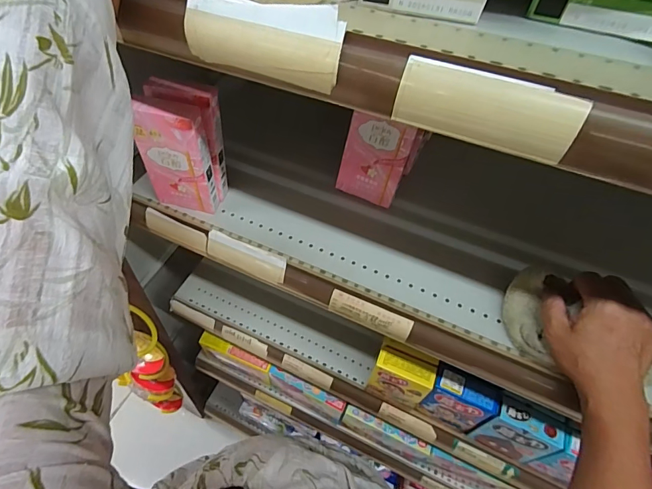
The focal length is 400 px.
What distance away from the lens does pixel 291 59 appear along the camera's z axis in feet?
0.906

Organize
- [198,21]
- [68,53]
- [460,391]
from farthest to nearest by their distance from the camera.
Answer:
1. [460,391]
2. [198,21]
3. [68,53]

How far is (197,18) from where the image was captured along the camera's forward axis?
0.933 ft

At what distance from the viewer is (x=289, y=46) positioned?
0.272 metres

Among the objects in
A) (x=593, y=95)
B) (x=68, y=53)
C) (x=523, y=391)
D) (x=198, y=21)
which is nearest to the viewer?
(x=68, y=53)

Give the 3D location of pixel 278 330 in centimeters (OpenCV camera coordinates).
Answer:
(-9.4, 17.0, 77.5)

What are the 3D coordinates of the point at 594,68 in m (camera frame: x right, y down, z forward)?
(0.159, -0.105, 0.256)

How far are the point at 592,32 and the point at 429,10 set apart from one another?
106 mm

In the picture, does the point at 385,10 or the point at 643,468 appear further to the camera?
the point at 643,468

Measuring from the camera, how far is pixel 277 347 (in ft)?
2.480

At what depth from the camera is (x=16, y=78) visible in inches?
7.04

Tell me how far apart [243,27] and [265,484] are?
1.101 feet

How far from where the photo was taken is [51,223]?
0.176 meters

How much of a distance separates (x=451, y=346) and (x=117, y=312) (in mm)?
385

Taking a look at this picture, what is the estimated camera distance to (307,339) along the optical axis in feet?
2.530

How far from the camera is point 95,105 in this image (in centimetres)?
23.1

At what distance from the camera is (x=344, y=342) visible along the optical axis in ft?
2.536

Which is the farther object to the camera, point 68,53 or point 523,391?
point 523,391

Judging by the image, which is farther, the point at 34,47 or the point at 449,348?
the point at 449,348

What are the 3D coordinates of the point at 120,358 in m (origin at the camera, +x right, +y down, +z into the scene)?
(-0.106, 0.059, 0.196)

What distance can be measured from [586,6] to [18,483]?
0.392m

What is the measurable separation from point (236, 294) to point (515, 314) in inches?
20.82

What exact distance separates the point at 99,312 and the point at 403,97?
0.223 meters
